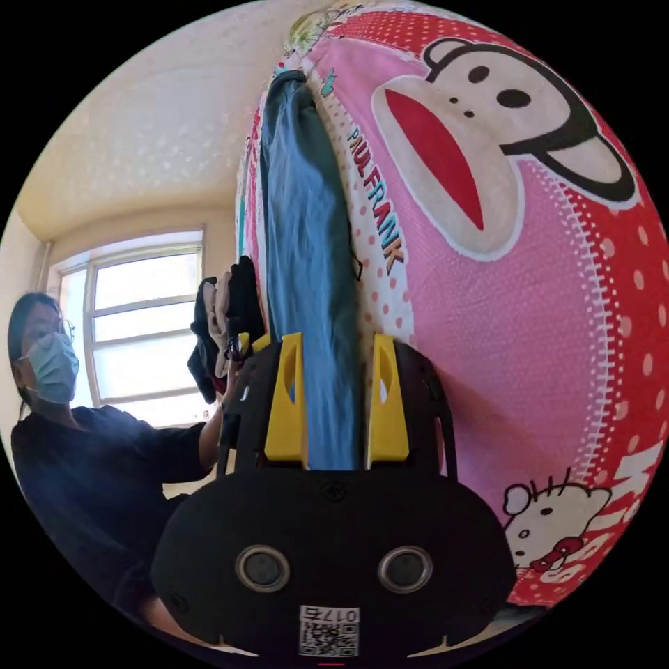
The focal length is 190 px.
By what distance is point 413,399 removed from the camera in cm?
7.8

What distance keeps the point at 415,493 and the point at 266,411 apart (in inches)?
2.38

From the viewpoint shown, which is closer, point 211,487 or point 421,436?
point 211,487

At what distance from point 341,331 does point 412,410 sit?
0.339ft

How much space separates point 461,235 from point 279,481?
12.5 centimetres

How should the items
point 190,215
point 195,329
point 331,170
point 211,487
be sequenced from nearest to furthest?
point 211,487 → point 331,170 → point 195,329 → point 190,215

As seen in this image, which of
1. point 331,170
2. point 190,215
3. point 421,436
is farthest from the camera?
point 190,215

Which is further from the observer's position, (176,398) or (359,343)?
(176,398)

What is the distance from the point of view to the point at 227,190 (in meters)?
1.13

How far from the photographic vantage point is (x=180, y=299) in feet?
4.38

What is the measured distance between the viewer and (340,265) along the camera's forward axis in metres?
0.16

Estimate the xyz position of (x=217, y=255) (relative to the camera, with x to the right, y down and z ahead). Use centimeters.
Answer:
(-91.7, -68.0, 128.1)

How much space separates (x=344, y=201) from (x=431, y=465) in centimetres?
19.8

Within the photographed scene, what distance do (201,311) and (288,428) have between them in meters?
0.59

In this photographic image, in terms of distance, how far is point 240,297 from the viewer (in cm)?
53.4

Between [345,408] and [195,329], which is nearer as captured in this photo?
[345,408]

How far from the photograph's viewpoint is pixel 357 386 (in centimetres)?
17.0

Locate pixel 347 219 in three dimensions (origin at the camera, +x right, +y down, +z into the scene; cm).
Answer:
(1.2, -10.9, 15.4)

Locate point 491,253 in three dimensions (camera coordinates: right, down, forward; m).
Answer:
(0.071, -0.040, 0.065)

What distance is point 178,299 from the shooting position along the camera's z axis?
1326 millimetres

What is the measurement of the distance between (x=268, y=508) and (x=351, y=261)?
6.65 inches

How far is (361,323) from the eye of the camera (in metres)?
0.16

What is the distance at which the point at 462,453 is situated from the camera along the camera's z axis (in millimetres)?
86
